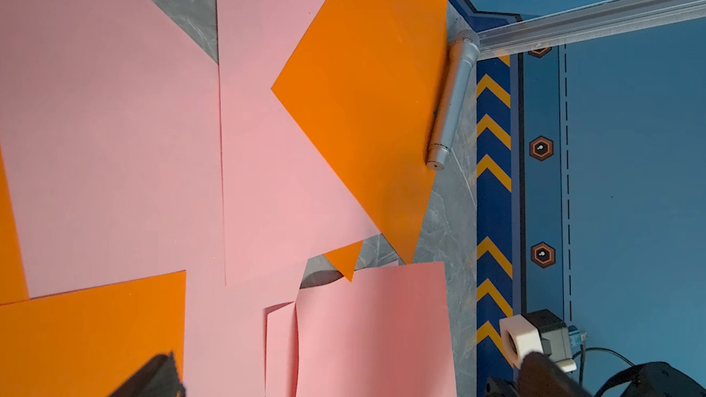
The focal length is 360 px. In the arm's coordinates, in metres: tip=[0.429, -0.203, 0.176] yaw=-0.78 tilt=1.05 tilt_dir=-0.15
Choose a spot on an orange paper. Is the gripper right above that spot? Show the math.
Orange paper: at (357, 88)
Going straight down, the gripper lands at: (104, 288)
Gap right in the picture ≈ 0.224 m
Gap up in the picture ≈ 0.151 m
Picture right, in the arm's axes = (cos(yaw), sin(yaw)) = (cos(-0.78), sin(-0.78)) = (0.711, -0.703)
Picture up, in the arm's axes = (-sin(yaw), cos(yaw)) = (0.703, 0.711)
Move = gap right · picture right + gap up · picture up = 0.224 · (0.711, -0.703) + 0.151 · (0.703, 0.711) = (0.265, -0.050) m
Target = tip + move = (0.429, -0.203) + (0.265, -0.050) = (0.694, -0.253) m
Distance to move = √(0.265² + (-0.050)²) = 0.270 m
Lined up (within 0.02 m)? 0.270 ≥ 0.02, so no
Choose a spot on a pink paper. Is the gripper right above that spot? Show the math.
Pink paper: at (360, 340)
Going straight down, the gripper lands at: (104, 288)
Gap right in the picture ≈ 0.233 m
Gap up in the picture ≈ -0.093 m
Picture right, in the arm's axes = (cos(yaw), sin(yaw)) = (cos(-0.78), sin(-0.78)) = (0.711, -0.703)
Picture up, in the arm's axes = (-sin(yaw), cos(yaw)) = (0.703, 0.711)
Move = gap right · picture right + gap up · picture up = 0.233 · (0.711, -0.703) + (-0.093) · (0.703, 0.711) = (0.100, -0.230) m
Target = tip + move = (0.429, -0.203) + (0.100, -0.230) = (0.529, -0.433) m
Distance to move = √(0.100² + (-0.230)²) = 0.251 m
Lined up (within 0.02 m)? 0.251 ≥ 0.02, so no
